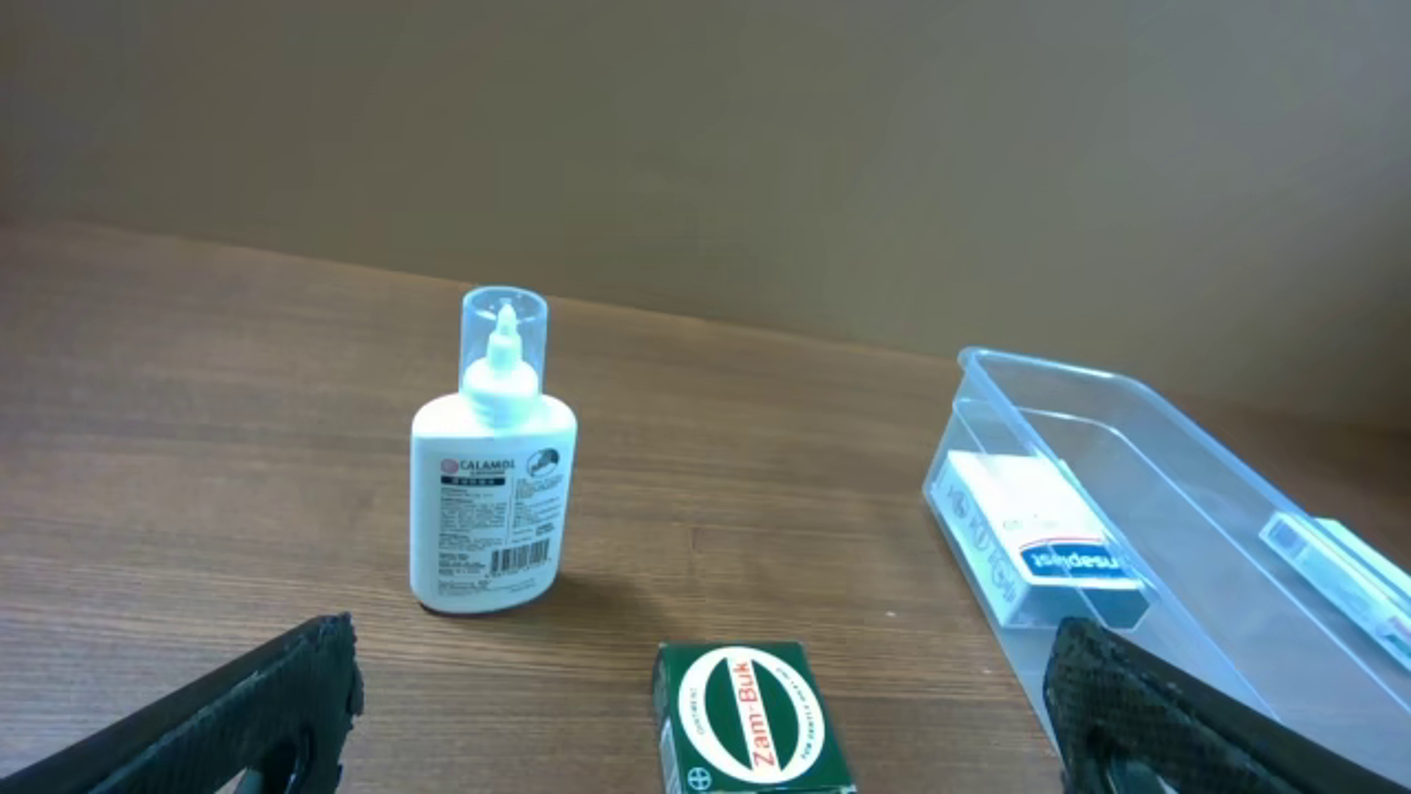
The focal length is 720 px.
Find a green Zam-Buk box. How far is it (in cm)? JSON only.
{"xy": [737, 698], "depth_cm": 26.9}
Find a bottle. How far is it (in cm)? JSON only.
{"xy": [492, 431], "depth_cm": 26.2}
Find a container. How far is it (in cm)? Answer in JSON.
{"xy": [1242, 625], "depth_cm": 36.3}
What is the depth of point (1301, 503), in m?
0.577
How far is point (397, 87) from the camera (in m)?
0.519
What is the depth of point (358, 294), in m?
0.541
